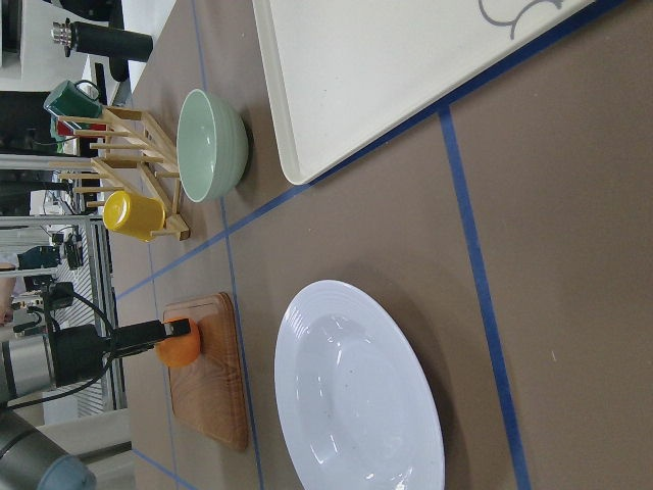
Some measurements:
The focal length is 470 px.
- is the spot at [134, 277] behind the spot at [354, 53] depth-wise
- Yes.
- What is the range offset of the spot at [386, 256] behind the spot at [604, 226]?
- ~5.5in.
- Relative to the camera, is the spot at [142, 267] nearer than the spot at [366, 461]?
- No.
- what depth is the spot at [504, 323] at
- ~11.8in.
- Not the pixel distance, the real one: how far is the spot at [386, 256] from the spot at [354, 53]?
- ~6.9in.
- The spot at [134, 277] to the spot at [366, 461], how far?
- ~34.0in.
